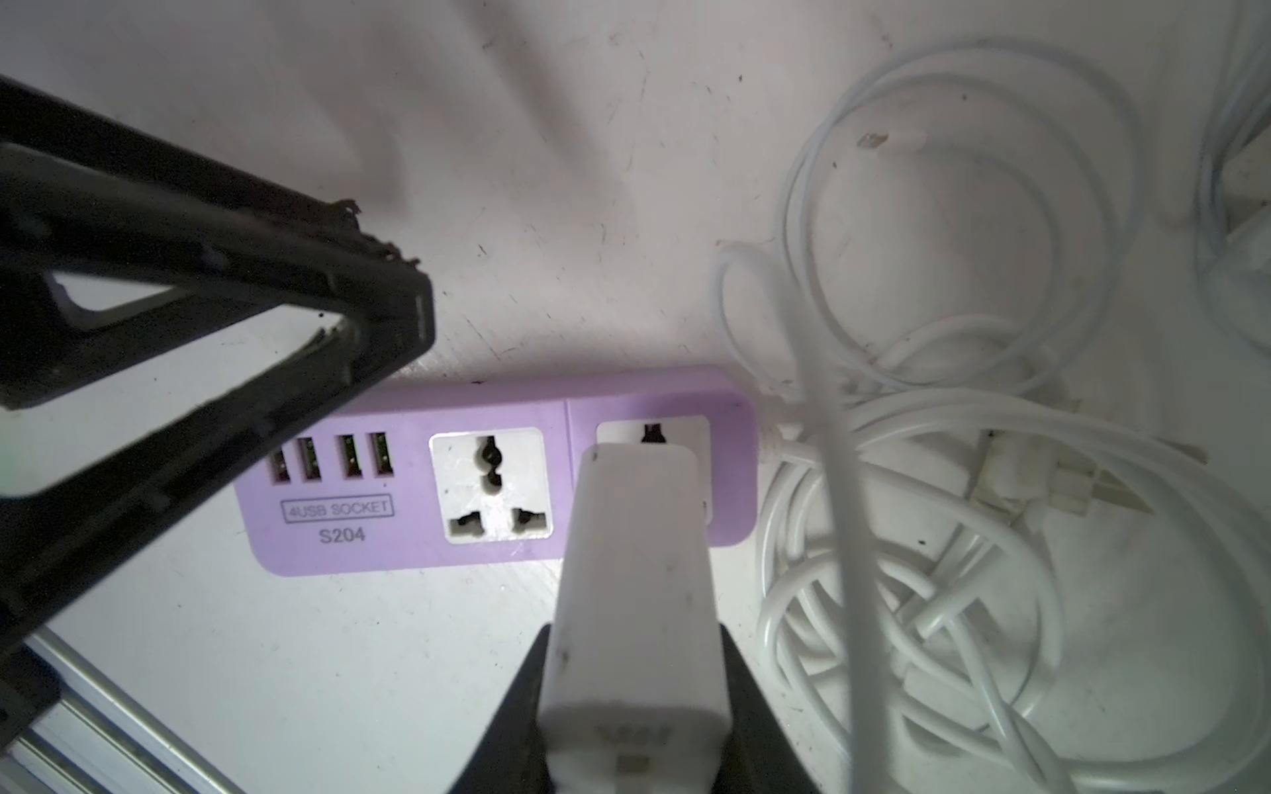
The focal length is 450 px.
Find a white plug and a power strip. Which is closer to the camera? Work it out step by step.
White plug: pixel (633, 701), depth ≈ 6.2 cm
Power strip: pixel (430, 478), depth ≈ 13.3 cm
Comparison: 6.2 < 13.3
Answer: white plug
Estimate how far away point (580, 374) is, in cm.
15.8
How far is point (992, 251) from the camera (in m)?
0.151
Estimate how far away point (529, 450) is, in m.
0.131
